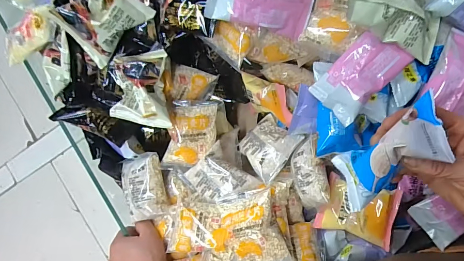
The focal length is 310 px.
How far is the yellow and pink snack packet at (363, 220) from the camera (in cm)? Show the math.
Edge pixels: (312, 222), (389, 248)
True size ~ 10.9 cm
Size in pixels = sqrt((389 - 312)**2 + (248 - 222)**2) = 81 px
Distance from the camera = focal length * true size / size in pixels = 310 * 10.9 / 81 = 41.7 cm
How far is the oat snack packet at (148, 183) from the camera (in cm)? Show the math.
Edge pixels: (138, 155), (153, 219)
True size ~ 9.8 cm
Size in pixels = sqrt((153 - 138)**2 + (219 - 155)**2) = 66 px
Distance from the camera = focal length * true size / size in pixels = 310 * 9.8 / 66 = 46.0 cm
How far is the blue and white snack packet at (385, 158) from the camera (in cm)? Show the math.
Edge pixels: (342, 175), (442, 123)
True size ~ 10.2 cm
Size in pixels = sqrt((442 - 342)**2 + (175 - 123)**2) = 113 px
Distance from the camera = focal length * true size / size in pixels = 310 * 10.2 / 113 = 28.0 cm
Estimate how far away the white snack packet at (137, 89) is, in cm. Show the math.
Edge pixels: (158, 49), (157, 128)
True size ~ 10.2 cm
Size in pixels = sqrt((158 - 157)**2 + (128 - 49)**2) = 79 px
Distance from the camera = focal length * true size / size in pixels = 310 * 10.2 / 79 = 40.0 cm
